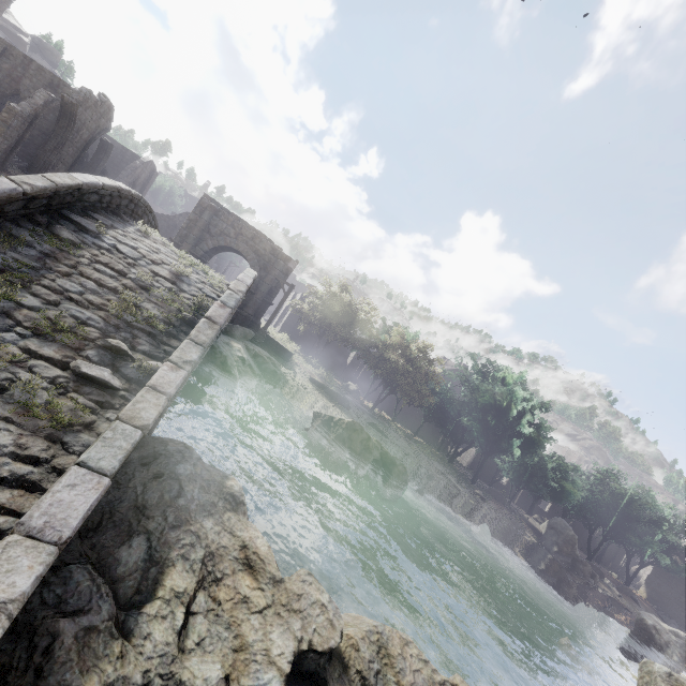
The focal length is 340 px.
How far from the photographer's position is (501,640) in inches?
477

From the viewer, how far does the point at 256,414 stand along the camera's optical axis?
49.5ft

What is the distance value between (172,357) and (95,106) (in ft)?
99.0

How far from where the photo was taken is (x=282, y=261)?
2441 centimetres

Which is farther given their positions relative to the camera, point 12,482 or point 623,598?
point 623,598

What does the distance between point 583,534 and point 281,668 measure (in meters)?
71.2

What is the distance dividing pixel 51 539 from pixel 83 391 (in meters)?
2.57

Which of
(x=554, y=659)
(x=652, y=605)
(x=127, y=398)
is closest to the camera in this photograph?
(x=127, y=398)

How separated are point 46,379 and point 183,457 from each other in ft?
6.37

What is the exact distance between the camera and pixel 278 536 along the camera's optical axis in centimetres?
812

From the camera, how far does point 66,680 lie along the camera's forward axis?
7.88ft

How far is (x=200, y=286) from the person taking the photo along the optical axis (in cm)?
815

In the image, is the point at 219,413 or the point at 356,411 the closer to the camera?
the point at 219,413

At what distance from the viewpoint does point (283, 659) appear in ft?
10.9

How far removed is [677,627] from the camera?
41.4 m

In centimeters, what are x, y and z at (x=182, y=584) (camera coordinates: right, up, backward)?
(-165, -248, -352)

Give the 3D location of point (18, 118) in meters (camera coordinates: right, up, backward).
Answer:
(-18.46, 12.79, -19.53)

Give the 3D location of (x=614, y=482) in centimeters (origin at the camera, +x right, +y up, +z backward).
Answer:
(3258, -1677, -4112)

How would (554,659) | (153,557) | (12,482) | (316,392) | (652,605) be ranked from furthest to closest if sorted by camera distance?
(652,605)
(316,392)
(554,659)
(153,557)
(12,482)

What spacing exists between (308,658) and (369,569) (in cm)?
708

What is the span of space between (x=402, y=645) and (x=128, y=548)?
3470 mm

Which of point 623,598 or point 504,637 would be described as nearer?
point 504,637

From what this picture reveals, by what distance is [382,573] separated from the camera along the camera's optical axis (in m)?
9.96
